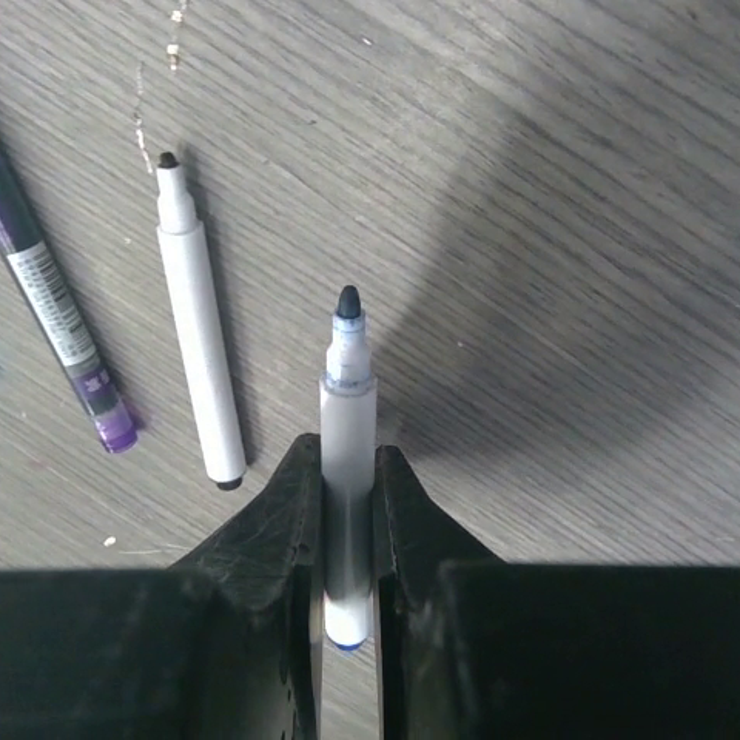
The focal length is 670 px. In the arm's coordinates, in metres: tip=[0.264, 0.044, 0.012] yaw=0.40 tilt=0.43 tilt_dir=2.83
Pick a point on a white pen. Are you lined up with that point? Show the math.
White pen: at (182, 245)
Where the gripper would land: (360, 440)
Offset right in the image ≈ -0.033 m
Offset up in the image ≈ 0.047 m
Image right, in the arm's axes = (cos(yaw), sin(yaw)) = (cos(0.40), sin(0.40)) = (0.921, 0.389)
Image up, in the arm's axes = (-sin(yaw), cos(yaw)) = (-0.389, 0.921)
Move = offset right · image right + offset up · image up = -0.033 · (0.921, 0.389) + 0.047 · (-0.389, 0.921) = (-0.049, 0.030) m
Target = tip + move = (0.264, 0.044) + (-0.049, 0.030) = (0.215, 0.074) m
Length of the move = √((-0.049)² + 0.030²) = 0.057 m
Lined up (within 0.02 m)? 0.057 ≥ 0.02, so no
